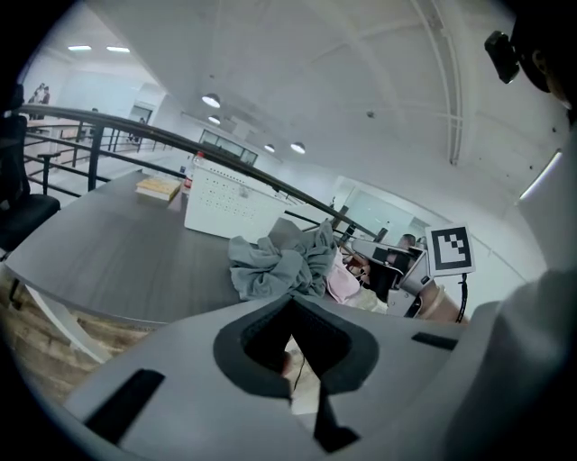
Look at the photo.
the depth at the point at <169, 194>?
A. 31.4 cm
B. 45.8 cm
B.
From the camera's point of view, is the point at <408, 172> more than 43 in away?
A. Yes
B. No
A.
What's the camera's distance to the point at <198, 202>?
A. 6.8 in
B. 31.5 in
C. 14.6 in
C.
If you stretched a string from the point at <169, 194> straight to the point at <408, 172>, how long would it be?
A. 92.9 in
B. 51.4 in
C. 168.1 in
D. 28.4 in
C.
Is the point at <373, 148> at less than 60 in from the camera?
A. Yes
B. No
B.
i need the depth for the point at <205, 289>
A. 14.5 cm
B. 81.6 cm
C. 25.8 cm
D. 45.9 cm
C.
